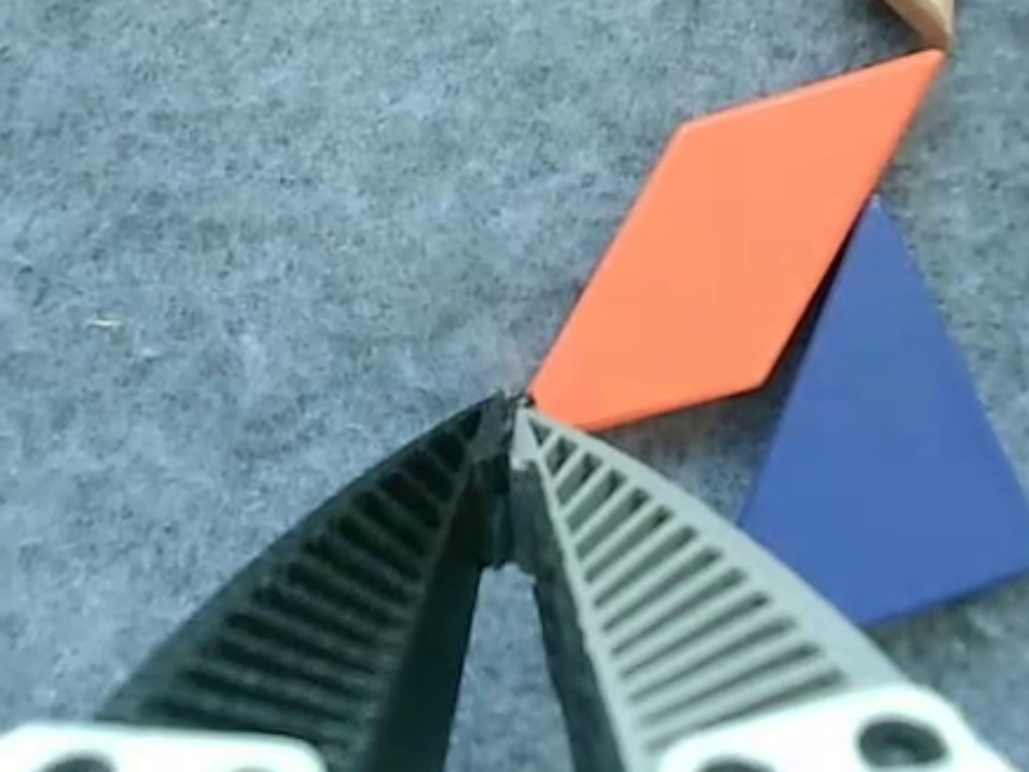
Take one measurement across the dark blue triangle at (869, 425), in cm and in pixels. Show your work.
Actual size ≈ 2.8 cm
Opposite edges: (756, 480), (969, 378)
Size in pixels = √((969 - 756)² + (480 - 378)²) = 236 px
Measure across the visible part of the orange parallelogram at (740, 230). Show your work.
Actual size ≈ 2.6 cm
Opposite edges: (646, 177), (823, 277)
Size in pixels = √((823 - 646)² + (277 - 177)²) = 203 px
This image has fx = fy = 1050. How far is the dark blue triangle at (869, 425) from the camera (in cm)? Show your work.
Distance from the camera = focal length · actual size / size in pixels = 1050 · 2.8 / 236 = 12.5 cm
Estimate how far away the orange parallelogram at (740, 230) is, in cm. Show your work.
Distance from the camera = focal length · actual size / size in pixels = 1050 · 2.6 / 203 = 13.4 cm
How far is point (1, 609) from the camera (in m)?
0.15
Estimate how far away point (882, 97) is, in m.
0.13
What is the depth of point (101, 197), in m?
0.16
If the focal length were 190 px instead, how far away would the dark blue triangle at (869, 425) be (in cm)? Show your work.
Distance from the camera = focal length · actual size / size in pixels = 190 · 2.8 / 236 = 2.3 cm
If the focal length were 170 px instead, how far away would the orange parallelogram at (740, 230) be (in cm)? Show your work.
Distance from the camera = focal length · actual size / size in pixels = 170 · 2.6 / 203 = 2.2 cm
